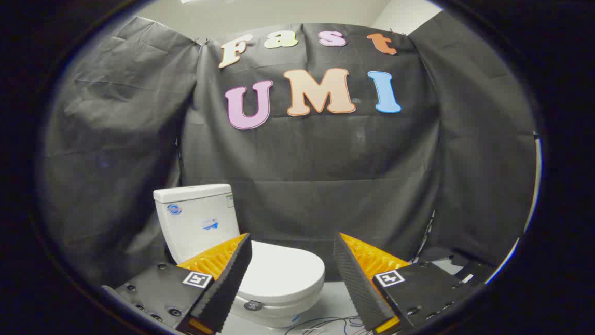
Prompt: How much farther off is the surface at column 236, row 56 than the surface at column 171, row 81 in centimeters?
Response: ~15.4 cm

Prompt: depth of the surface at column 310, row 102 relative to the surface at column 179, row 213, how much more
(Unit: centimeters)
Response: ~32.0 cm

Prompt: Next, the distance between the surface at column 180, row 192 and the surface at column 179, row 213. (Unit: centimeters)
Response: ~8.4 cm

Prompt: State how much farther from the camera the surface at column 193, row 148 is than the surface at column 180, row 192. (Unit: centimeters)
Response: ~38.9 cm

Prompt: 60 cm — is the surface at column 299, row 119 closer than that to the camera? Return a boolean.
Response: false

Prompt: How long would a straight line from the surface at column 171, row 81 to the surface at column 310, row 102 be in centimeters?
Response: ~87.3 cm

